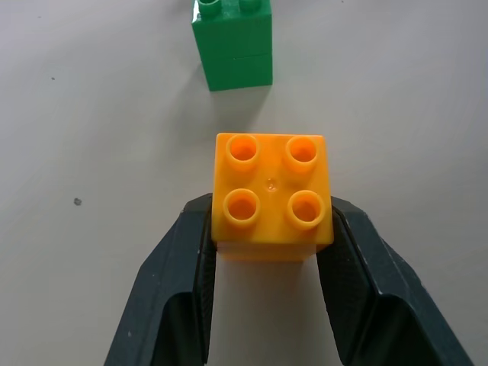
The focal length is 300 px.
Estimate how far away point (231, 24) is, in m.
0.123
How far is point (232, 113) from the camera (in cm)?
14.9
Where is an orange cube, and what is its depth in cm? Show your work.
Location: (271, 207)
Endpoints: (213, 197), (329, 197)
Size in pixels = 329 - 213 = 116 px
Real size ≈ 3.1 cm
Distance = focal length × real size / size in pixels = 300 × 3.1 / 116 = 8.0 cm
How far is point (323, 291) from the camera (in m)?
0.085
